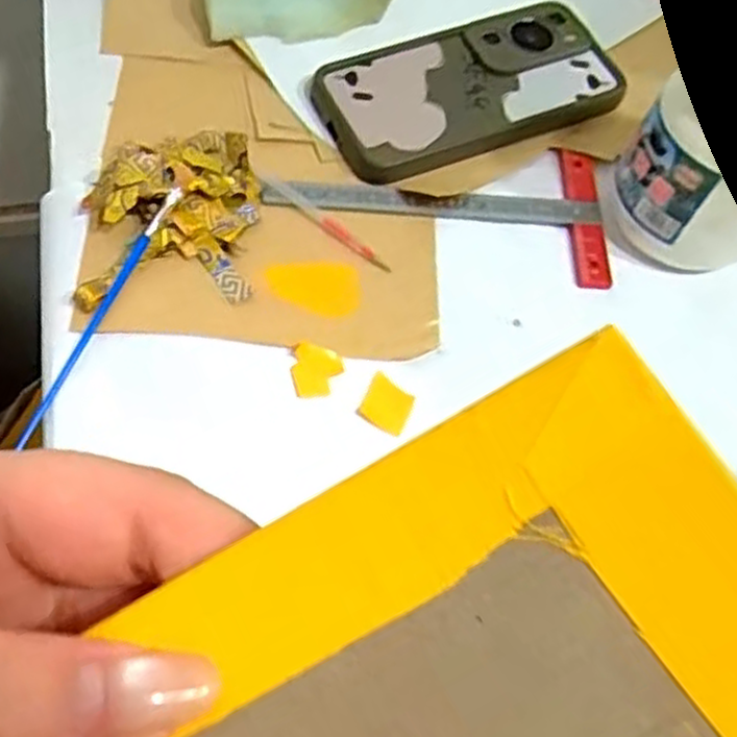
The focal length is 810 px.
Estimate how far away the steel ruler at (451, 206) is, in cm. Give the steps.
Edges: (261, 191), (601, 216)
True size parallel to the image plane ≈ 17.2 cm
Size in the image = sqrt((601 - 261)^2 + (216 - 191)^2) = 341 px
Distance = focal length * true size / size in the image = 810 * 17.2 / 341 = 40.9 cm
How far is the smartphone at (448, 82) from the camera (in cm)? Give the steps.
Edges: (329, 133), (601, 46)
True size parallel to the image plane ≈ 15.3 cm
Size in the image = sqrt((601 - 329)^2 + (133 - 46)^2) = 286 px
Distance = focal length * true size / size in the image = 810 * 15.3 / 286 = 43.3 cm
